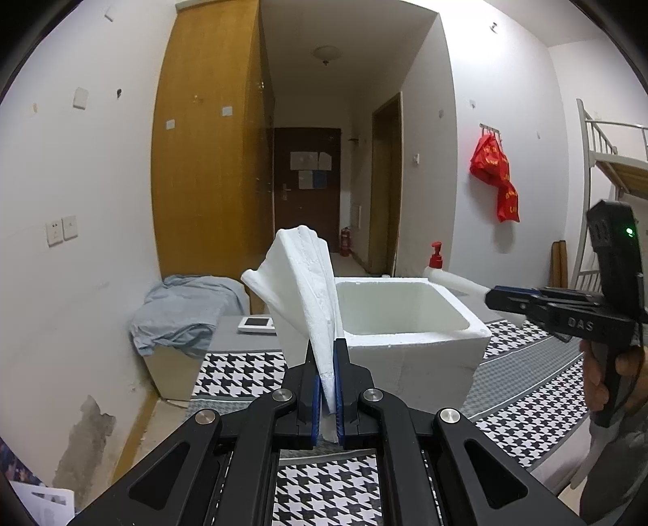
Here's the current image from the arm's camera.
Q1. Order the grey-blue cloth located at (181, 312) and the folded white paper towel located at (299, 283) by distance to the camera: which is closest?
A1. The folded white paper towel, I think.

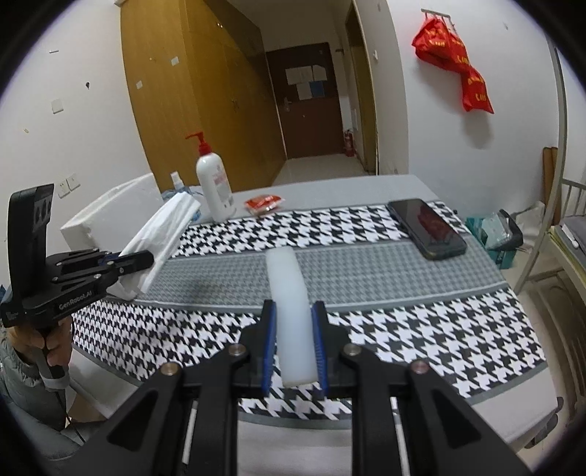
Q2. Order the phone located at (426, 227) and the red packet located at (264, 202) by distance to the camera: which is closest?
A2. The phone, I think.

